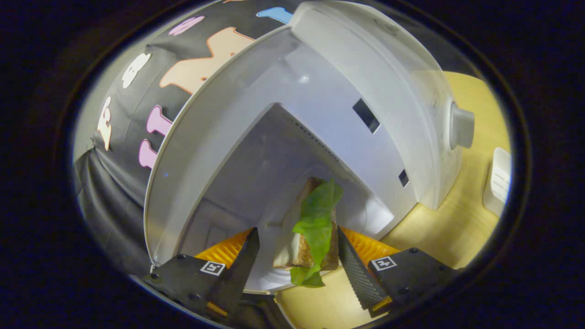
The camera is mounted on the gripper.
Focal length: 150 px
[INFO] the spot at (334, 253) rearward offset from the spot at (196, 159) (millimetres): 44
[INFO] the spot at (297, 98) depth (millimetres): 62
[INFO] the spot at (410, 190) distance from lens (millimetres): 113
